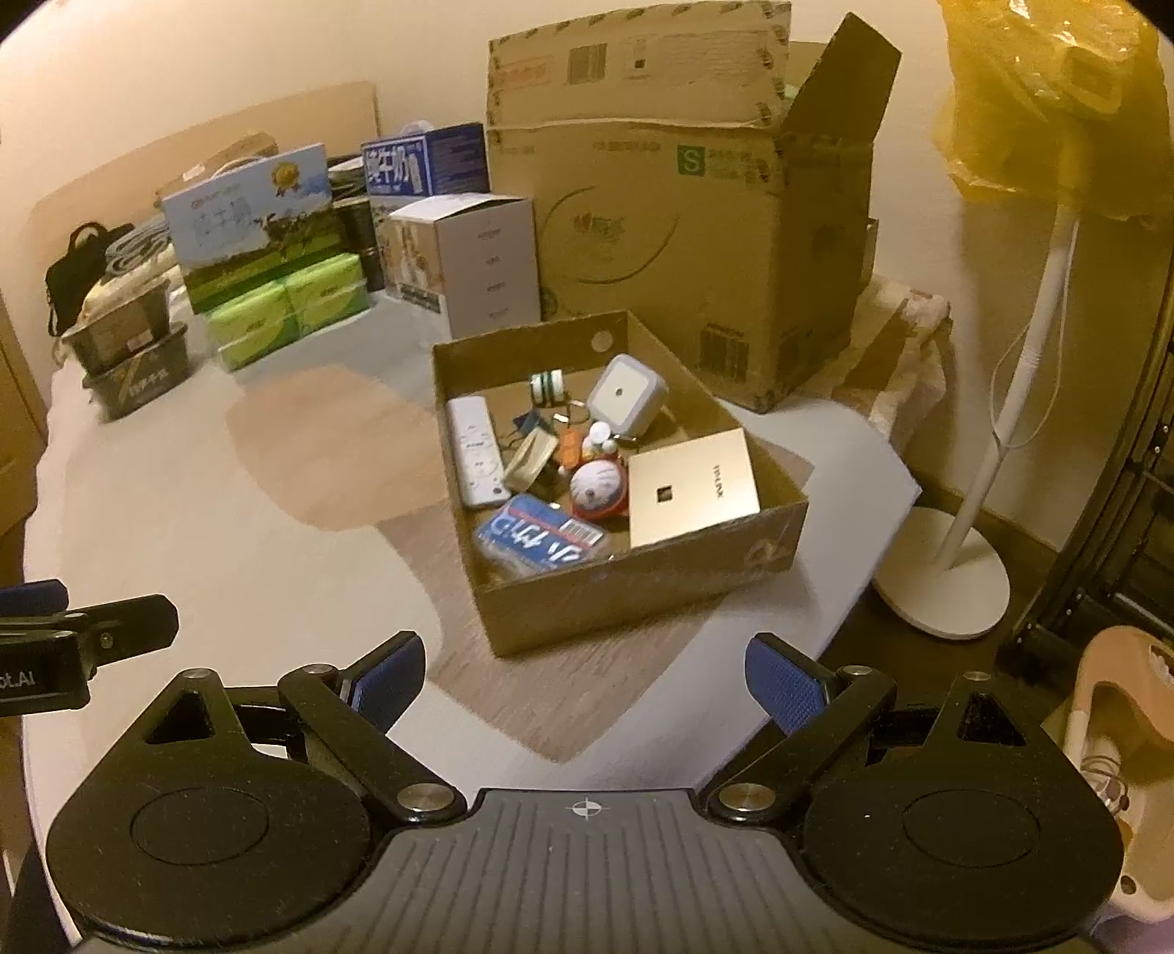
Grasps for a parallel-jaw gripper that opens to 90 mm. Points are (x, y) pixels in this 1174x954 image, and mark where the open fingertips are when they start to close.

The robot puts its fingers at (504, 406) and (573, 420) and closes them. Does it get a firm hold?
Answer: No

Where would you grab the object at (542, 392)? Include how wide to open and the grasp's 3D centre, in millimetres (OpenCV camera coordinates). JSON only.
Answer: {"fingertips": [[517, 391], [583, 404]], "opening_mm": 76, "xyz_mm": [-37, -110, 538]}

